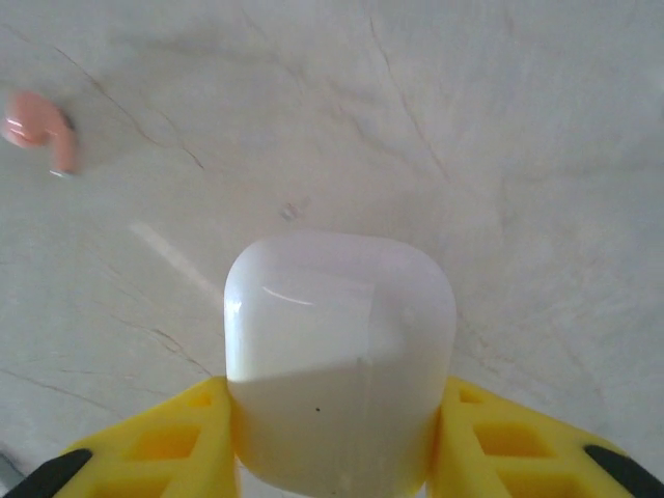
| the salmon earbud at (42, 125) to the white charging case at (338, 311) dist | 14.8 centimeters. |
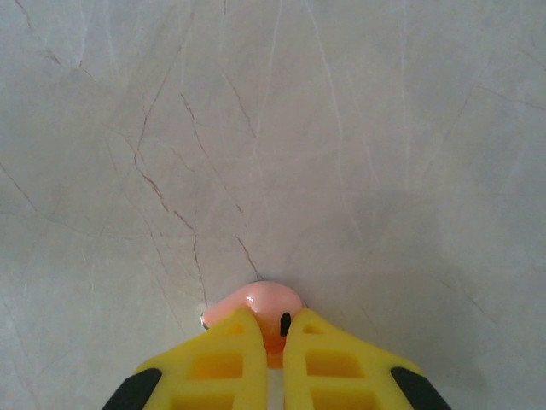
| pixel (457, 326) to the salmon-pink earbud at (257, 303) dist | 5.2 centimeters. |
